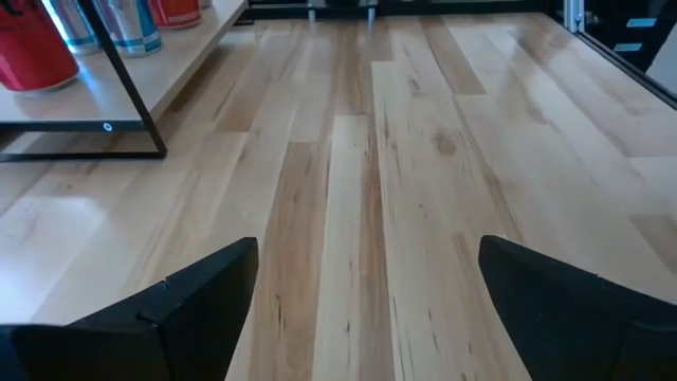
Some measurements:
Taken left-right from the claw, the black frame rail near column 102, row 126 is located 22.2 centimetres left.
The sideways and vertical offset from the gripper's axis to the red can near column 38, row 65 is 29.7 centimetres left and 6.0 centimetres up.
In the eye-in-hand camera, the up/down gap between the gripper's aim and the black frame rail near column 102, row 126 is 0.9 centimetres up.
